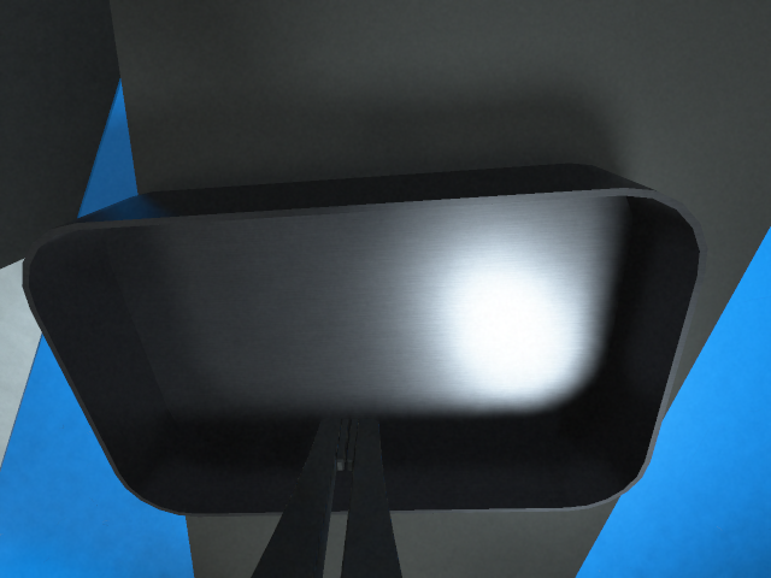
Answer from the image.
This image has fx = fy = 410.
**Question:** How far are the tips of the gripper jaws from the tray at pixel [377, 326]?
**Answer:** About 9.0 cm straight-line.

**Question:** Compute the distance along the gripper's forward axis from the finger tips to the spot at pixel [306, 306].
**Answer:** 8.9 cm along the approach axis.

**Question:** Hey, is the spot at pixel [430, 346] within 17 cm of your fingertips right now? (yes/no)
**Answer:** yes

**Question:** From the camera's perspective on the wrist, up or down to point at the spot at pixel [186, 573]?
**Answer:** It has to go down to point at the spot at pixel [186, 573].

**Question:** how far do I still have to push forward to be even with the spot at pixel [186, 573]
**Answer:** Estimated 9.5 cm.

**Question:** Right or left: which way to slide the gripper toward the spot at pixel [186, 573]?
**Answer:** Left.

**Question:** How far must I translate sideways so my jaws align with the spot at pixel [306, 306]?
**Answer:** 3.1 cm left, approximately.

